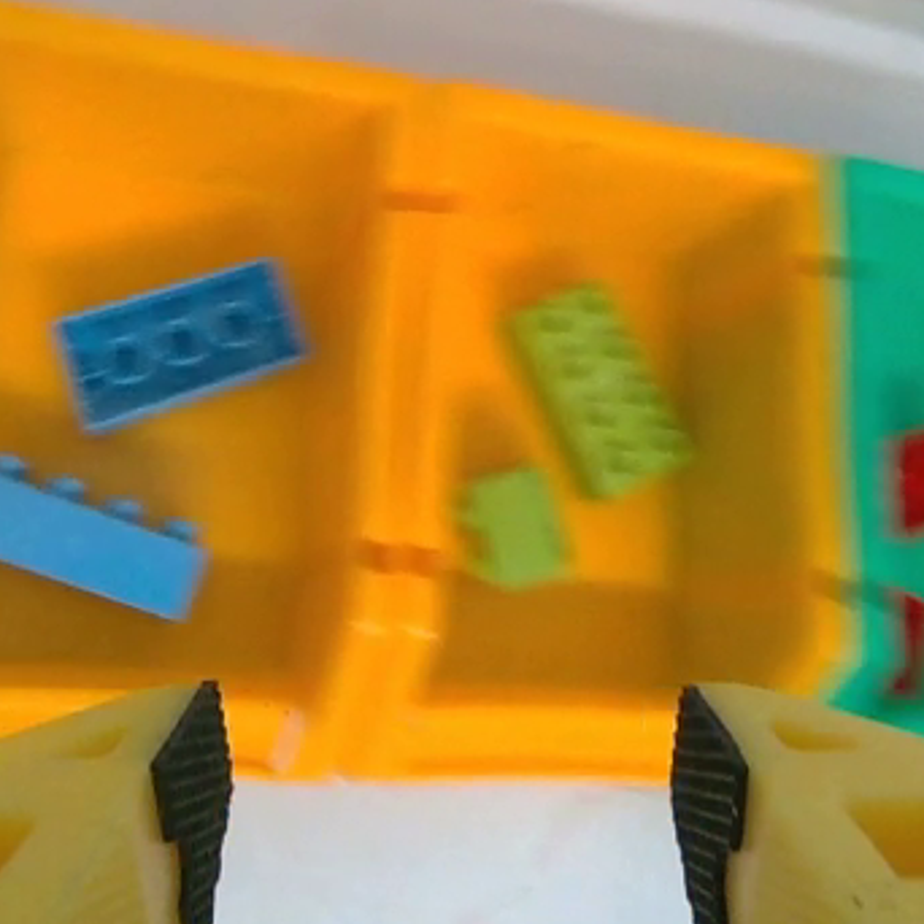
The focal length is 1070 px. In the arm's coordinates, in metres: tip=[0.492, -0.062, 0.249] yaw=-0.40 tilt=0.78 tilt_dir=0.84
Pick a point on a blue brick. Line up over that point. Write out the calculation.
Blue brick: at (144, 355)
Spot straight below the gripper: (204, 680)
Gap right in the picture ~ -0.024 m
Gap up in the picture ~ 0.087 m
Picture right, in the arm's axes = (cos(yaw), sin(yaw)) = (cos(-0.40), sin(-0.40)) = (0.921, -0.389)
Picture up, in the arm's axes = (-sin(yaw), cos(yaw)) = (0.389, 0.921)
Move = gap right * picture right + gap up * picture up = -0.024 * (0.921, -0.389) + 0.087 * (0.389, 0.921) = (0.012, 0.089) m
Target = tip + move = (0.492, -0.062) + (0.012, 0.089) = (0.504, 0.027) m
Length of the move = sqrt(0.012**2 + 0.089**2) = 0.090 m
Already lined up (within 0.02 m)? 0.090 >= 0.02, so no
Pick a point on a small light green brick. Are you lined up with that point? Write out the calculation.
Small light green brick: at (611, 417)
Spot straight below the gripper: (204, 680)
Gap right in the picture ~ 0.116 m
Gap up in the picture ~ 0.076 m
Picture right, in the arm's axes = (cos(yaw), sin(yaw)) = (cos(-0.40), sin(-0.40)) = (0.921, -0.389)
Picture up, in the arm's axes = (-sin(yaw), cos(yaw)) = (0.389, 0.921)
Move = gap right * picture right + gap up * picture up = 0.116 * (0.921, -0.389) + 0.076 * (0.389, 0.921) = (0.136, 0.025) m
Target = tip + move = (0.492, -0.062) + (0.136, 0.025) = (0.628, -0.037) m
Length of the move = sqrt(0.136**2 + 0.025**2) = 0.138 m
Lined up (within 0.02 m)? 0.138 >= 0.02, so no
